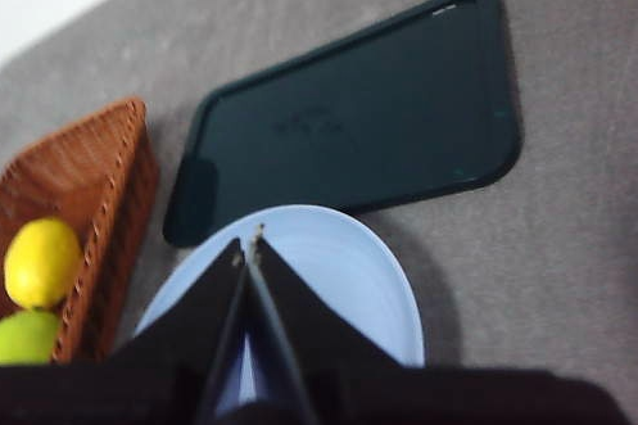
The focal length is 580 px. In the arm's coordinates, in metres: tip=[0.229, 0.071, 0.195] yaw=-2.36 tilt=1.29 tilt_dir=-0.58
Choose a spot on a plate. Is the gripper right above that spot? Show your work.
Plate: at (342, 272)
Where the gripper would land: below the picture
Error right in the picture ~ -0.053 m
Error up in the picture ~ 0.130 m
Picture right, in the arm's axes = (cos(yaw), sin(yaw)) = (cos(-2.36), sin(-2.36)) = (-0.710, -0.704)
Picture up, in the arm's axes = (-sin(yaw), cos(yaw)) = (0.704, -0.710)
Move = error right * picture right + error up * picture up = -0.053 * (-0.710, -0.704) + 0.130 * (0.704, -0.710) = (0.129, -0.055) m
Goal = tip + move = (0.229, 0.071) + (0.129, -0.055) = (0.358, 0.016) m
Length of the move = sqrt(0.129**2 + (-0.055)**2) = 0.140 m
Lined up (within 0.02 m)? 0.140 >= 0.02, so no
